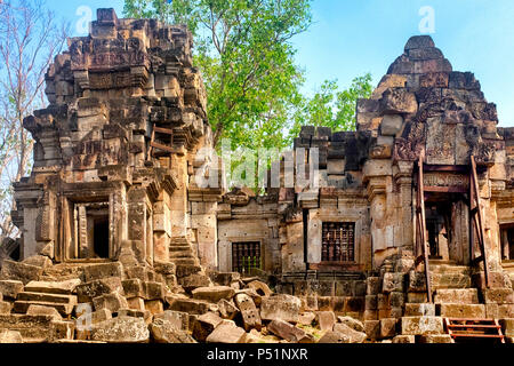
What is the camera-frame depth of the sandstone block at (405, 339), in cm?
1303.9
